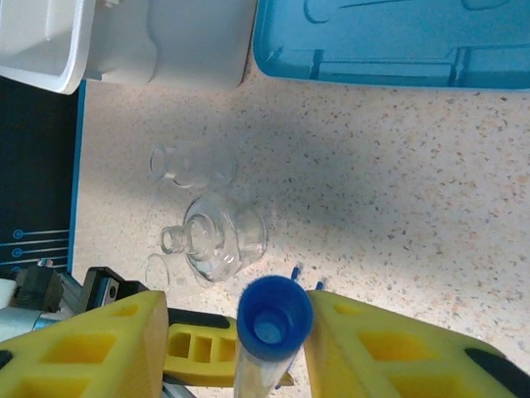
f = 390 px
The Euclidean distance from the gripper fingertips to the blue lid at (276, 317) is 0.018 metres.
